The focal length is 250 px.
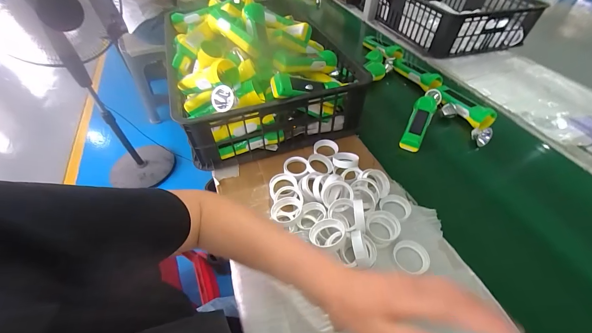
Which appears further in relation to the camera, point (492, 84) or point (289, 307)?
point (492, 84)

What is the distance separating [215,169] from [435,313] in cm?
45.2

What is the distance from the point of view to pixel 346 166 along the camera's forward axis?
50.6 centimetres

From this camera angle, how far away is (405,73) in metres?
0.76

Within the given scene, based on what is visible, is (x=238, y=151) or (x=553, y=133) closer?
(x=238, y=151)

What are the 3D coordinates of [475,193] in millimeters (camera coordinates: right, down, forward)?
(406, 61, 573)

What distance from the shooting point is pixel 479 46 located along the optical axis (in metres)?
0.88

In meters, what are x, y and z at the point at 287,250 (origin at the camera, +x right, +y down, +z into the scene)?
(-0.010, 0.098, 0.297)

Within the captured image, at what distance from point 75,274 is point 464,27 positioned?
1071 mm

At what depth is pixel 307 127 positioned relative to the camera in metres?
0.56

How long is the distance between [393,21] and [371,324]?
1.15 m

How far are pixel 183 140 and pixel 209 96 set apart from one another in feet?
5.22

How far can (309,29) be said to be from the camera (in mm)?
600

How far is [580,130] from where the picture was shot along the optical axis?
0.61 m

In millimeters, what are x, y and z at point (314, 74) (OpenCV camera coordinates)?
(42, -215, 593)

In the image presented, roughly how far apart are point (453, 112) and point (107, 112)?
1.46m

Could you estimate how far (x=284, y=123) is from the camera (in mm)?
515

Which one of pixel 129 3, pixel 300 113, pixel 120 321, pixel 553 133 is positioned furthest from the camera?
pixel 129 3

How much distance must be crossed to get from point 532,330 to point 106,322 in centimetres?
55.0

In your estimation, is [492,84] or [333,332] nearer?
[333,332]

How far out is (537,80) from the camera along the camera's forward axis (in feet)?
2.53

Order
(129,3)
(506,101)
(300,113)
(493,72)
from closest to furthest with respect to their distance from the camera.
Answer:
(300,113), (506,101), (493,72), (129,3)

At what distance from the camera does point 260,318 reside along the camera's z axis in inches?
13.98
